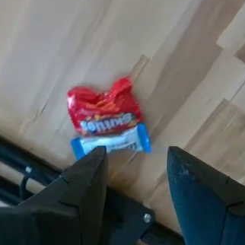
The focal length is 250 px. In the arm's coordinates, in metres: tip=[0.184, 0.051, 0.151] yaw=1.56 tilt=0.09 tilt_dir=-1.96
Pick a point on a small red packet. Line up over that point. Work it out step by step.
Small red packet: pixel (102, 117)
Where the gripper would land: (140, 86)
Gap right in the picture ~ -0.040 m
Gap up in the picture ~ -0.029 m
Picture right, in the arm's axes = (cos(yaw), sin(yaw)) = (cos(1.56), sin(1.56)) = (0.011, 1.000)
Picture up, in the arm's axes = (-sin(yaw), cos(yaw)) = (-1.000, 0.011)
Move = gap right * picture right + gap up * picture up = -0.040 * (0.011, 1.000) + (-0.029) * (-1.000, 0.011) = (0.029, -0.040) m
Target = tip + move = (0.184, 0.051) + (0.029, -0.040) = (0.213, 0.011) m
Length of the move = sqrt(0.029**2 + (-0.040)**2) = 0.049 m
Already lined up (within 0.02 m)? 0.049 >= 0.02, so no
